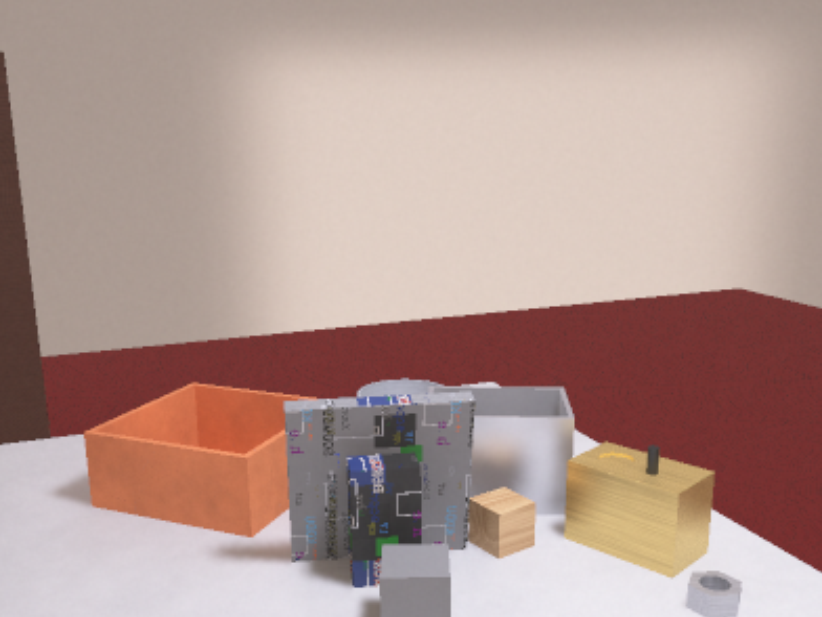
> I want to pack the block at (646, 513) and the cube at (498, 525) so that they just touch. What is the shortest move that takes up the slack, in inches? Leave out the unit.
1.3
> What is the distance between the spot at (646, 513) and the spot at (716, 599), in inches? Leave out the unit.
3.8
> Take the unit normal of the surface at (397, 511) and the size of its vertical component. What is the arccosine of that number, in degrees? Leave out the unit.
90
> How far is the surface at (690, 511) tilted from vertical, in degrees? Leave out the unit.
0
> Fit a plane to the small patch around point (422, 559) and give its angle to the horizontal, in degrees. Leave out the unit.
0
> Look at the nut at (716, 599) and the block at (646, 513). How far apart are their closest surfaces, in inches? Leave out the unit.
1.1
